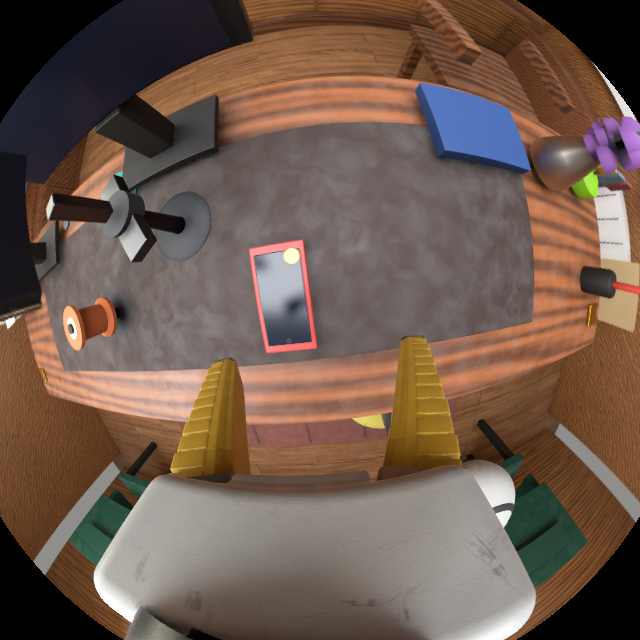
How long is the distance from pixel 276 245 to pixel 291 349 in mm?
145

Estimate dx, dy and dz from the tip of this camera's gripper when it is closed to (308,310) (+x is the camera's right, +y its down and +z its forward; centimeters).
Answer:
(-1.4, -4.7, 13.8)

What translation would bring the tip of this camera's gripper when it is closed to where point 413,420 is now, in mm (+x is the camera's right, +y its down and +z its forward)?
(34, 2, -95)

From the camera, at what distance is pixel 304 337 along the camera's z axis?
30.9cm

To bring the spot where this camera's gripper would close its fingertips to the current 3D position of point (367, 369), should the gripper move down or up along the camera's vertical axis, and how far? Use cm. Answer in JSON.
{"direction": "down", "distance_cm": 4.3}

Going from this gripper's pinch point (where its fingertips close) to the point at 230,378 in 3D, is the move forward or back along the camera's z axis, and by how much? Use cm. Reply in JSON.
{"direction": "back", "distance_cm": 3.5}

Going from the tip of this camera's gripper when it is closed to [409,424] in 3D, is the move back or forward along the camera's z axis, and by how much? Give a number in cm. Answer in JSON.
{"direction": "back", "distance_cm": 9.6}

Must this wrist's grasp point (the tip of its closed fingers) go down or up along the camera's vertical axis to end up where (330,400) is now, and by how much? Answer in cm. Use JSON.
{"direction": "down", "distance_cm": 9.8}

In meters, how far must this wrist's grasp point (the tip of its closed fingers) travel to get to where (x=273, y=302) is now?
0.157

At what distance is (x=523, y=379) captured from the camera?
47.38 inches

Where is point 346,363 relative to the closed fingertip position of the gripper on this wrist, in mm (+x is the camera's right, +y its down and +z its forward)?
(41, 32, 173)

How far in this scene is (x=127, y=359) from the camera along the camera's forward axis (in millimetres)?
342

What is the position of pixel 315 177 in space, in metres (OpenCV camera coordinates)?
(-0.006, -0.194, 0.266)

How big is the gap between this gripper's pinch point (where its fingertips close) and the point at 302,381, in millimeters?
195

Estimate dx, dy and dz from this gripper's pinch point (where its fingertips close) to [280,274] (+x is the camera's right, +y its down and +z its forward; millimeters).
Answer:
(-50, -93, 124)

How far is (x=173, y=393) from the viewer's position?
0.365 m

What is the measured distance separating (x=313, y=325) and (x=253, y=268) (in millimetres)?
113

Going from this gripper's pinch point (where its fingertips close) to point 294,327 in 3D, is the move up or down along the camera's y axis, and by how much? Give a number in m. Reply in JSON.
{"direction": "up", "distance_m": 0.024}

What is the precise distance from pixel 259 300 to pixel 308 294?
0.068 m

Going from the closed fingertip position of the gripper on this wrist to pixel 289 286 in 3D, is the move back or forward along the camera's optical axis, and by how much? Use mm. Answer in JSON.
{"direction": "forward", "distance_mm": 127}
